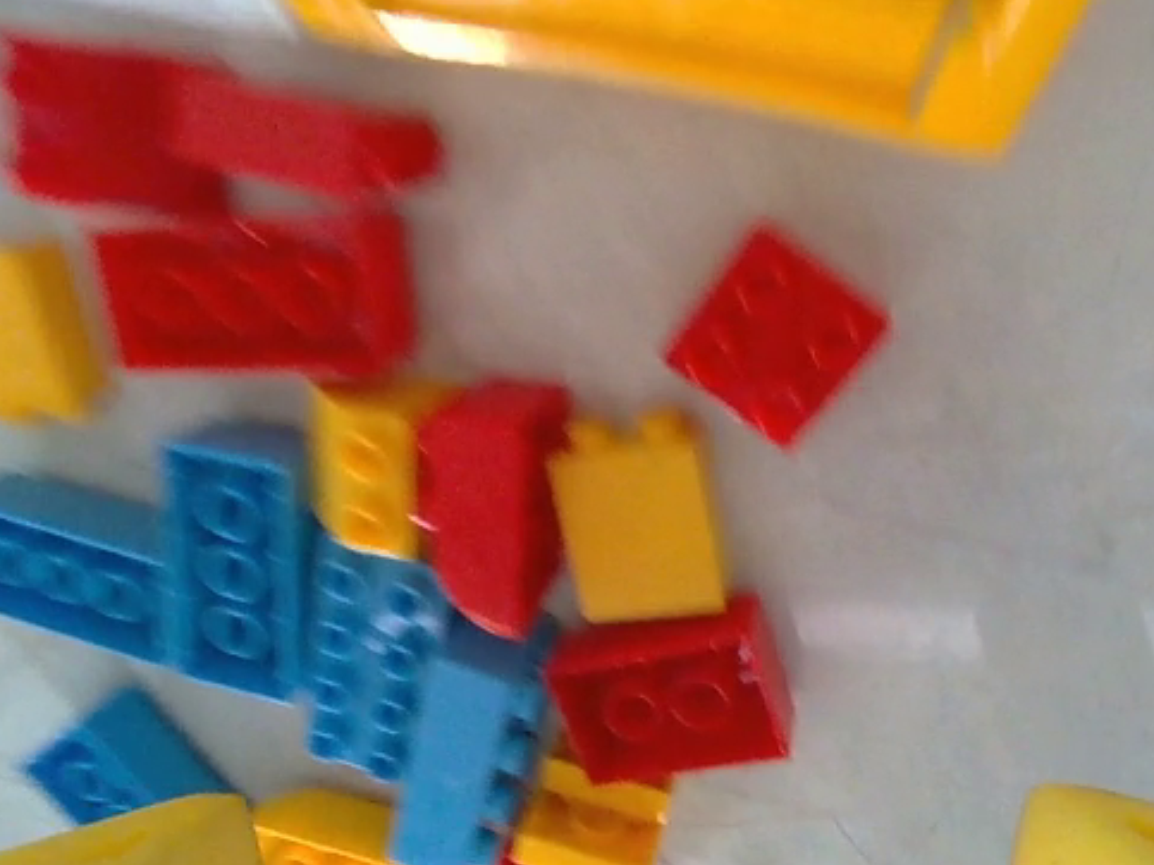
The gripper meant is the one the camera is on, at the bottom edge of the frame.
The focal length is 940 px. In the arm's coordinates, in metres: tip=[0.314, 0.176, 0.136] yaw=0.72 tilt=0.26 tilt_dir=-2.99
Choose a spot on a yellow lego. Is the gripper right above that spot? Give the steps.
Yellow lego: at (631, 495)
Spot straight below the gripper: (751, 477)
Offset right in the image ~ -0.023 m
Offset up in the image ~ 0.000 m
Image right, in the arm's axes = (cos(yaw), sin(yaw)) = (cos(0.72), sin(0.72)) = (0.752, 0.659)
Image up, in the arm's axes = (-sin(yaw), cos(yaw)) = (-0.659, 0.752)
Move = offset right * image right + offset up * image up = -0.023 * (0.752, 0.659) + 0.000 * (-0.659, 0.752) = (-0.017, -0.015) m
New position = tip + move = (0.314, 0.176) + (-0.017, -0.015) = (0.297, 0.161) m
Length of the move = sqrt((-0.017)**2 + (-0.015)**2) = 0.023 m
Lined up (within 0.02 m)? 0.023 >= 0.02, so no
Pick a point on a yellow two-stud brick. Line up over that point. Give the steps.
Yellow two-stud brick: at (15, 338)
Spot straight below the gripper: (751, 477)
Offset right in the image ~ -0.171 m
Offset up in the image ~ 0.030 m
Image right, in the arm's axes = (cos(yaw), sin(yaw)) = (cos(0.72), sin(0.72)) = (0.752, 0.659)
Image up, in the arm's axes = (-sin(yaw), cos(yaw)) = (-0.659, 0.752)
Move = offset right * image right + offset up * image up = -0.171 * (0.752, 0.659) + 0.030 * (-0.659, 0.752) = (-0.148, -0.090) m
New position = tip + move = (0.314, 0.176) + (-0.148, -0.090) = (0.166, 0.086) m
Length of the move = sqrt((-0.148)**2 + (-0.090)**2) = 0.173 m
Lined up already (within 0.02 m)? 0.173 >= 0.02, so no
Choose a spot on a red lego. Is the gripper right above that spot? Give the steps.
Red lego: at (780, 333)
Spot straight below the gripper: (751, 477)
Offset right in the image ~ 0.007 m
Offset up in the image ~ 0.035 m
Image right, in the arm's axes = (cos(yaw), sin(yaw)) = (cos(0.72), sin(0.72)) = (0.752, 0.659)
Image up, in the arm's axes = (-sin(yaw), cos(yaw)) = (-0.659, 0.752)
Move = offset right * image right + offset up * image up = 0.007 * (0.752, 0.659) + 0.035 * (-0.659, 0.752) = (-0.018, 0.031) m
New position = tip + move = (0.314, 0.176) + (-0.018, 0.031) = (0.296, 0.207) m
Length of the move = sqrt((-0.018)**2 + 0.031**2) = 0.036 m
Lined up (within 0.02 m)? 0.036 >= 0.02, so no
